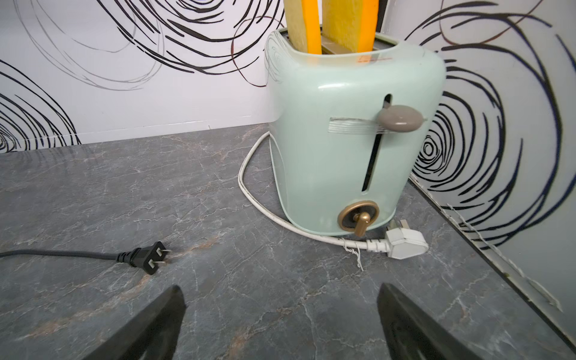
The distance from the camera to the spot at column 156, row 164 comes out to 13.5 in.
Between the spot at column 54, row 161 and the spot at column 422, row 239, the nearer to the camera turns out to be the spot at column 422, row 239.
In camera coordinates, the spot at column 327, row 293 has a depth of 7.4 in.
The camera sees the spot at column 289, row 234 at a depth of 9.3 in.
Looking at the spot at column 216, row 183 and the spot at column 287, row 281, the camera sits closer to the spot at column 287, row 281.
